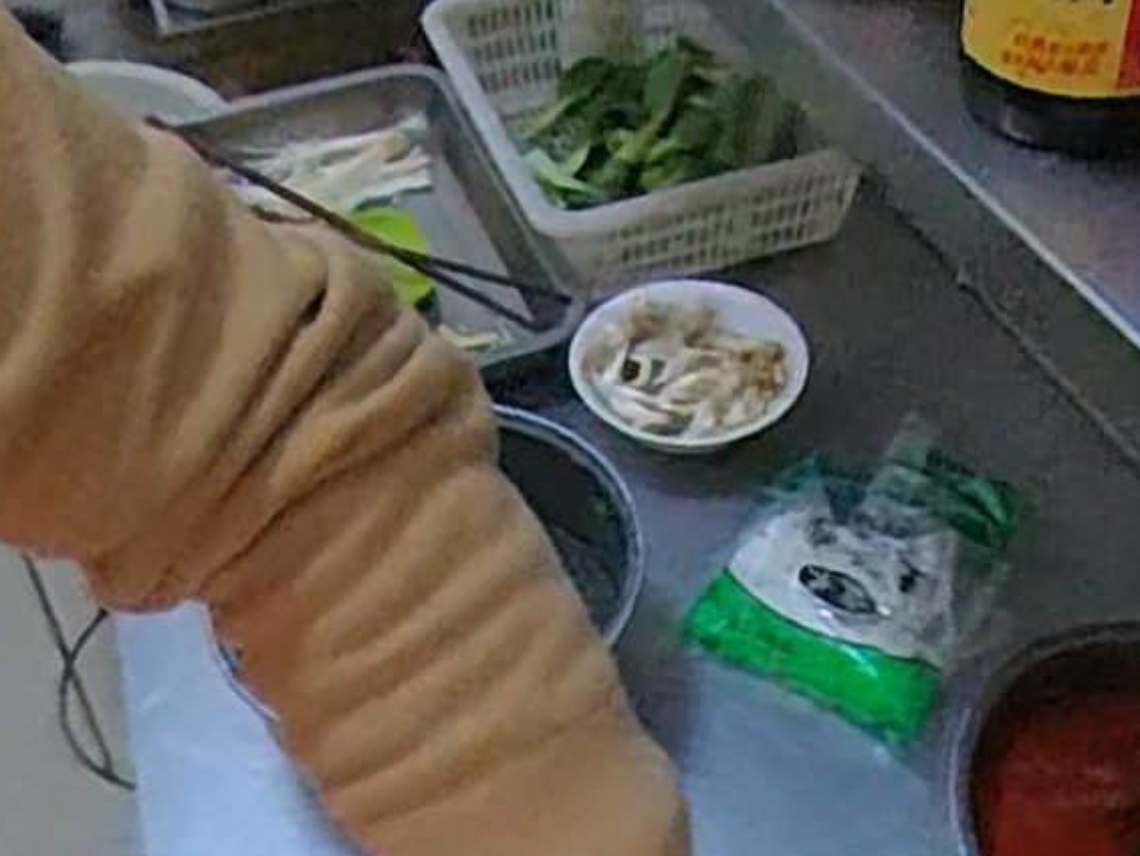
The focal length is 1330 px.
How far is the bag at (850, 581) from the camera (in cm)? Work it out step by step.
Endpoints: (925, 426), (764, 680)
Actual size ~ 16.9 cm
Size in the image = sqrt((925 - 764)**2 + (680 - 426)**2) = 301 px
Distance = focal length * actual size / size in the image = 1330 * 16.9 / 301 = 74.7 cm
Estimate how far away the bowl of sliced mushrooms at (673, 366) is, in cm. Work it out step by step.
Endpoints: (567, 366), (809, 366)
Actual size ~ 15.5 cm
Size in the image = 809 - 567 = 242 px
Distance = focal length * actual size / size in the image = 1330 * 15.5 / 242 = 85.2 cm
